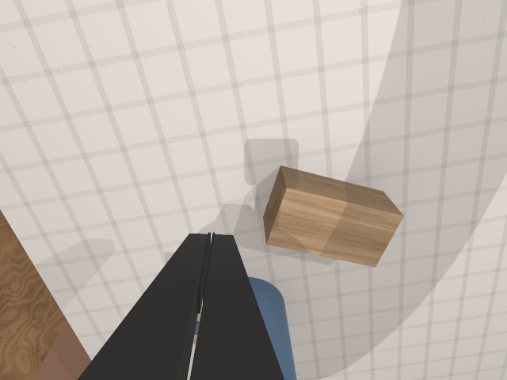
The side-to-side move that centers the gripper on the block at (x=329, y=218) is 0.06 metres to the right.
In this image, point (x=111, y=163) sits on the gripper's left.
For the fingers to line up with point (x=296, y=214), the hand should shift 0.04 metres to the right.
Relative to my fingers, point (x=474, y=161) is on my right.
